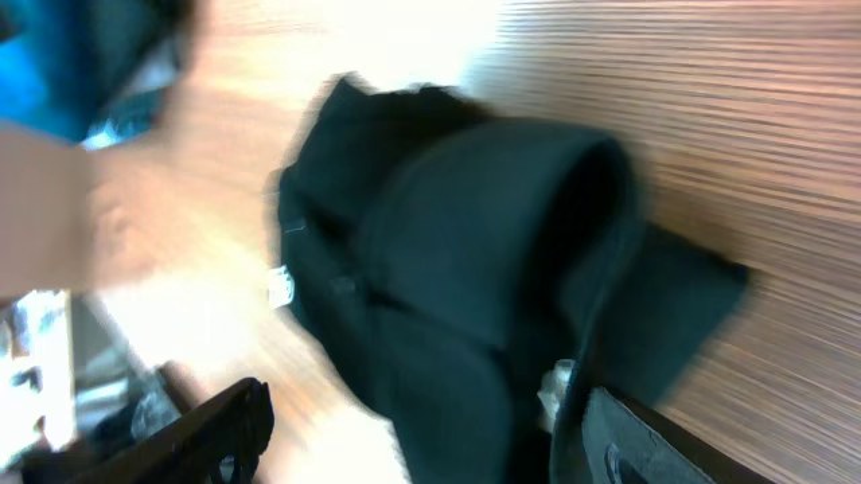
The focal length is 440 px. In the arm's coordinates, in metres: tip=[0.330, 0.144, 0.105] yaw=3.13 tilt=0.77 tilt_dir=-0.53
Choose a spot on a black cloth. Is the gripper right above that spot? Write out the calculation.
Black cloth: at (482, 264)
Where the gripper would land: (560, 331)
Offset right in the picture ≈ -0.016 m
Offset up in the picture ≈ 0.024 m
Picture right, in the arm's axes = (cos(yaw), sin(yaw)) = (cos(3.13), sin(3.13)) = (-1.000, 0.012)
Picture up, in the arm's axes = (-sin(yaw), cos(yaw)) = (-0.012, -1.000)
Move = offset right · picture right + offset up · picture up = -0.016 · (-1.000, 0.012) + 0.024 · (-0.012, -1.000) = (0.016, -0.024) m
New position = tip + move = (0.330, 0.144) + (0.016, -0.024) = (0.346, 0.120) m
Length of the move = √(0.016² + (-0.024)²) = 0.029 m
Lined up (within 0.02 m)? 0.029 ≥ 0.02, so no
